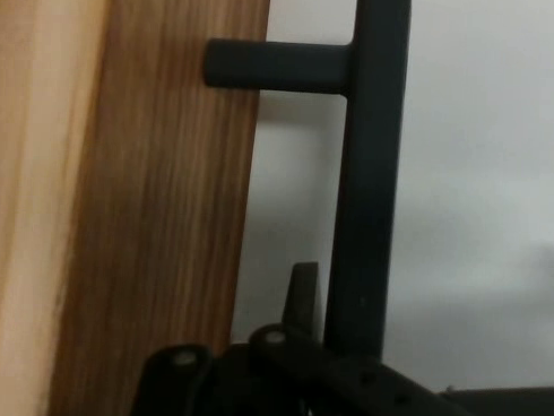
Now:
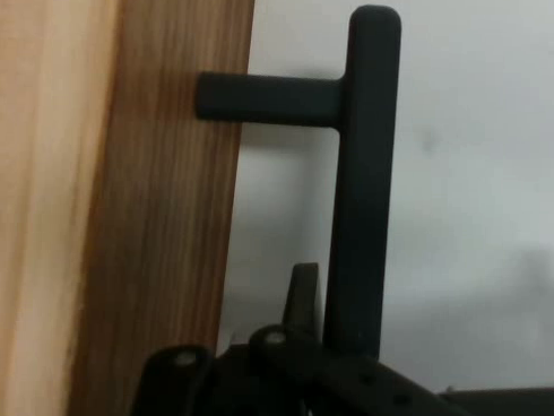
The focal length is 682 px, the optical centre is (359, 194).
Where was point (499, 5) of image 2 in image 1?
out of view
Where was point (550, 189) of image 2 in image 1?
out of view
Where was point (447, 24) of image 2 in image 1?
out of view
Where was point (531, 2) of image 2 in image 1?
out of view
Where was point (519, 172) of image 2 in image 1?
out of view
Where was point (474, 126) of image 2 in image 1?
out of view
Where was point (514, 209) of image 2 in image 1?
out of view
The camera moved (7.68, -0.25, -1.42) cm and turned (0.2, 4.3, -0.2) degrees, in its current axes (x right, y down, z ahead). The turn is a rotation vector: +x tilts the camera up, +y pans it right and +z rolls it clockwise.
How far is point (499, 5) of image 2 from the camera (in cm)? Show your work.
Same point in image 1: out of view, so can't triangulate
Estimated depth ~ 24.4 cm
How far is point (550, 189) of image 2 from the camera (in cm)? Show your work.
Same point in image 1: out of view, so can't triangulate
Estimated depth ~ 23.7 cm
